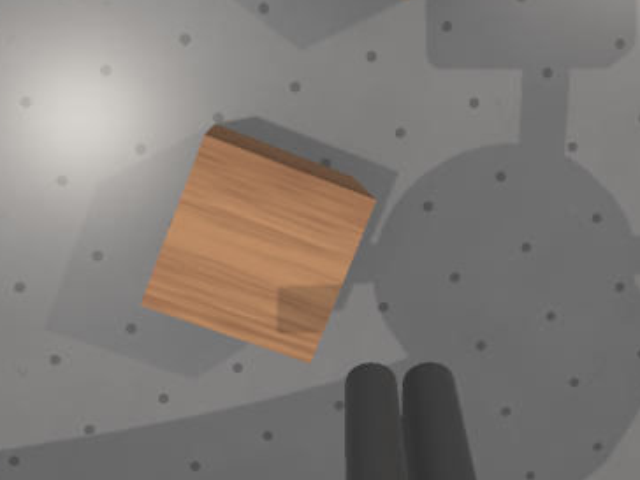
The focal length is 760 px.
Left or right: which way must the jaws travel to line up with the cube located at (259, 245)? Looks like left.
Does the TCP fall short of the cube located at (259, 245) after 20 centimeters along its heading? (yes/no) No.
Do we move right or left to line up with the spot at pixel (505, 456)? Going by the photo, right.
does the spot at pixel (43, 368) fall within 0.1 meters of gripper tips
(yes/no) No.
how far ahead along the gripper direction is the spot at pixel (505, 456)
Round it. Looks like 0.14 meters.
